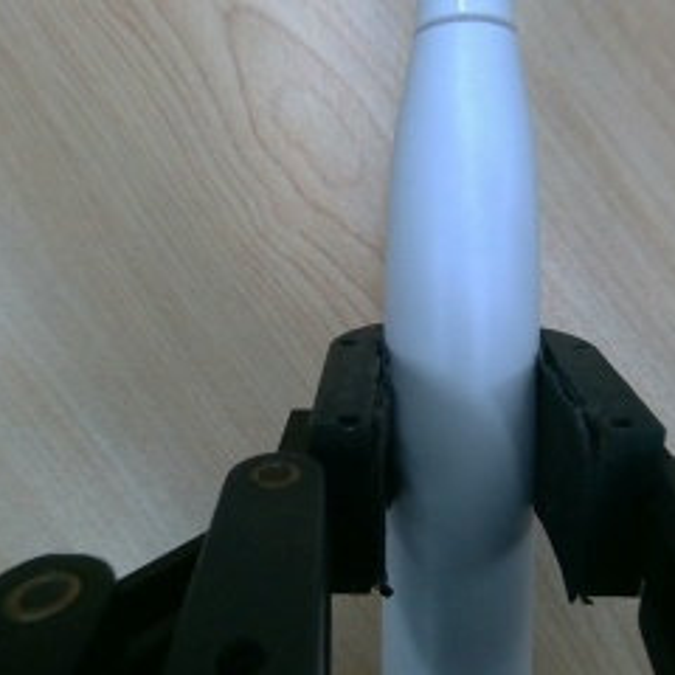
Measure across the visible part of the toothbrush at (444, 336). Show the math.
True size ≈ 2.2 cm
Edges: (386, 336), (535, 338)
Apparent size = sqrt((535 - 386)^2 + (338 - 336)^2) = 149 px
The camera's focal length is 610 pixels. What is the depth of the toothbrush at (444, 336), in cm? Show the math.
Depth = focal length * true size / apparent size = 610 * 2.2 / 149 = 9.0 cm
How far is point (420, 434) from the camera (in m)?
0.090
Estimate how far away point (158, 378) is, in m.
0.127
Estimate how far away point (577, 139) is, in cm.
12.7
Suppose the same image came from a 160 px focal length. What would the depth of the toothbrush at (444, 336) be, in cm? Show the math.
Depth = focal length * true size / apparent size = 160 * 2.2 / 149 = 2.4 cm
